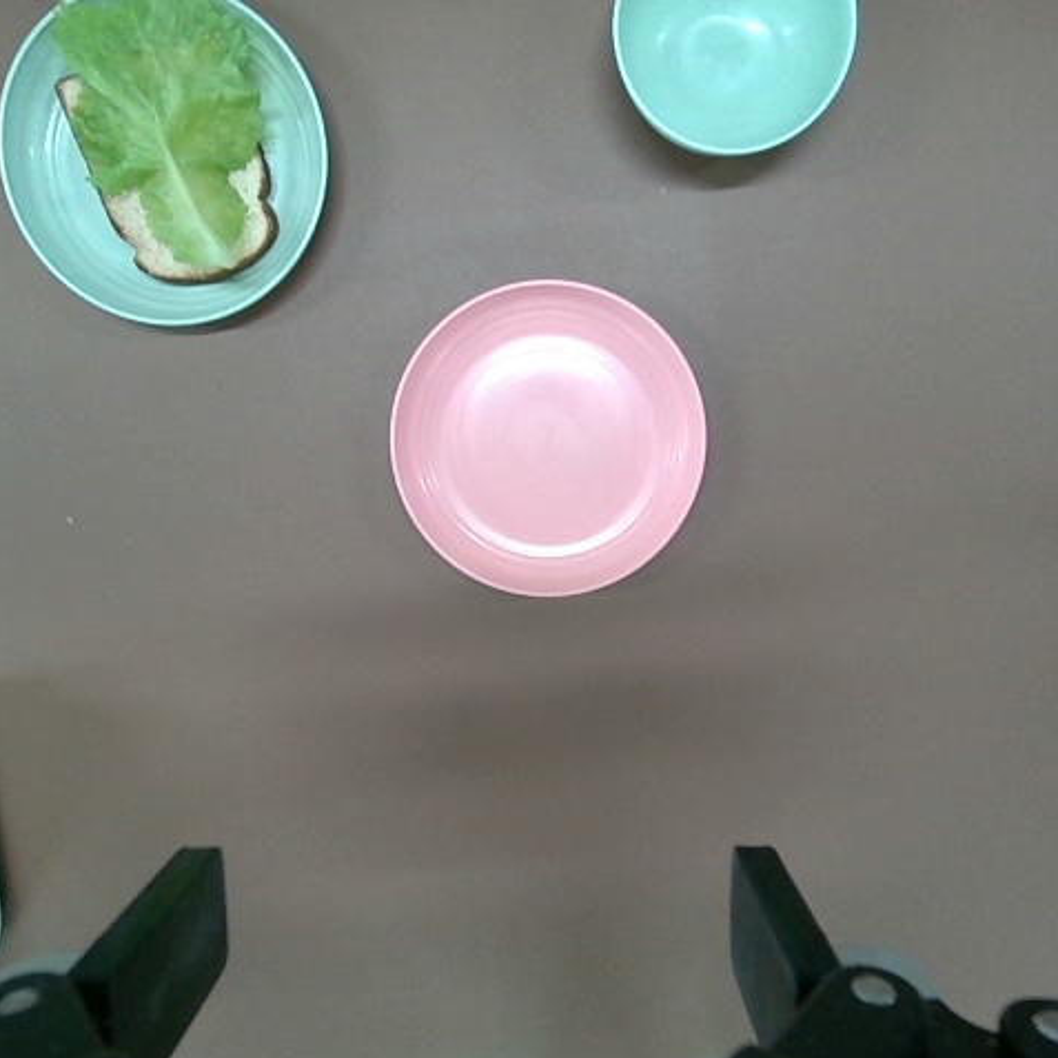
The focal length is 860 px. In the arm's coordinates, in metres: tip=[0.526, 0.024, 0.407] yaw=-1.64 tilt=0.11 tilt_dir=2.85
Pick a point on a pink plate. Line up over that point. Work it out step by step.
Pink plate: pixel (551, 415)
Going straight down, the gripper lands at: (534, 515)
Error right in the picture ≈ 0.012 m
Error up in the picture ≈ 0.065 m
Picture right, in the arm's axes = (cos(yaw), sin(yaw)) = (cos(-1.64), sin(-1.64)) = (-0.069, -0.998)
Picture up, in the arm's axes = (-sin(yaw), cos(yaw)) = (0.998, -0.069)
Move = error right × picture right + error up × picture up = 0.012 × (-0.069, -0.998) + 0.065 × (0.998, -0.069) = (0.064, -0.016) m
New position = tip + move = (0.526, 0.024) + (0.064, -0.016) = (0.590, 0.008) m
Length of the move = √(0.064² + (-0.016)²) = 0.066 m
Already lined up (within 0.02 m)? 0.066 ≥ 0.02, so no
